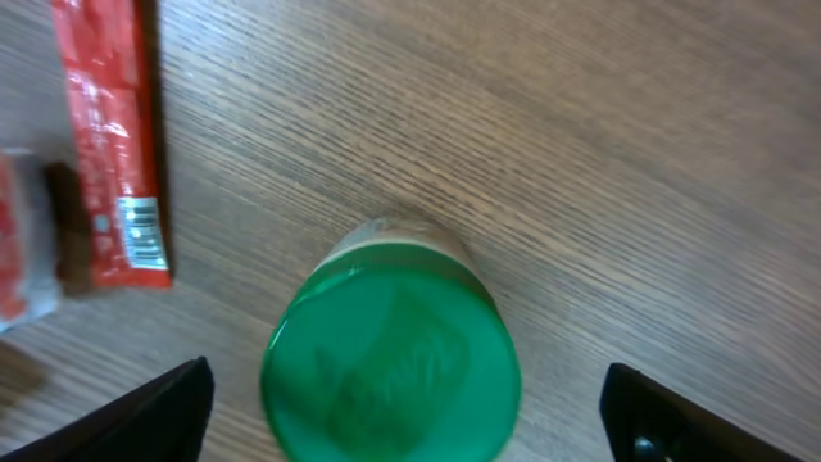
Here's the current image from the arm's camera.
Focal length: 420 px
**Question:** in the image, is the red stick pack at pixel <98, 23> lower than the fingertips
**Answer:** no

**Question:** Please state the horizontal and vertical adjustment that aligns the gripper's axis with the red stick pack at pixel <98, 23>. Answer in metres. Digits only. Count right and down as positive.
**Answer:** [-0.117, -0.077]

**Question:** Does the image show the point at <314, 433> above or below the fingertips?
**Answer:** below

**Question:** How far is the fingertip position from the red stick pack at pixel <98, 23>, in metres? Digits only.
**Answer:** 0.173

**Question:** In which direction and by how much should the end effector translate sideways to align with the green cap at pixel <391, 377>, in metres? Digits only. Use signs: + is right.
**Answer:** -0.003

